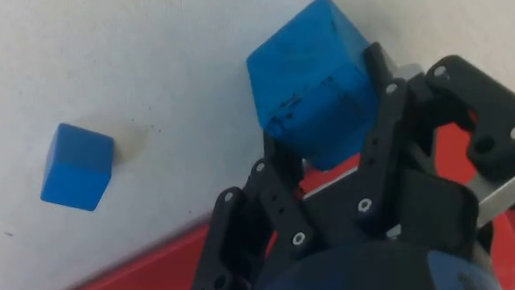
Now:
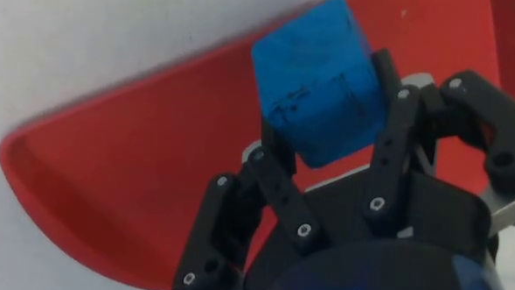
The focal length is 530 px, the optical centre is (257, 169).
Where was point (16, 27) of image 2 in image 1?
[30, 235]
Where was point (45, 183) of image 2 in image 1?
out of view
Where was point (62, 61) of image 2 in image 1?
[76, 250]
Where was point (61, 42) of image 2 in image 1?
[72, 237]
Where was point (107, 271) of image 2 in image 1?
out of view
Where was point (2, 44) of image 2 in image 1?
[20, 248]
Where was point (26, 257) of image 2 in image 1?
out of view
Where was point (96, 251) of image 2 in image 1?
out of view
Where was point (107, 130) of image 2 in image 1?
out of view
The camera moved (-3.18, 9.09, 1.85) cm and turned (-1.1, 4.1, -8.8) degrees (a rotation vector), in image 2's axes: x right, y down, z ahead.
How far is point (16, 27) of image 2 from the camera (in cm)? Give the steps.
Same point in image 1: (30, 235)
Lens distortion: small
With the camera's turn undone = (30, 235) rotated by (1.1, -4.1, 8.8) degrees = (-23, 187)
Parallax in y = 187 - 27 = 160 px
Pixels from centre = 187 - 169 = 18 px
Depth = (focal length × move down - pixels from centre × move ahead) / parallax = (530 × 9.09 - 18 × 1.85) / 160 = (4817.7 - 33.3) / 160 = 4784.4 / 160 = 29.9 cm
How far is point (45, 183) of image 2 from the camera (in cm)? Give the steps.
Same point in image 1: out of view, so can't triangulate
Depth ≈ 38.8 cm
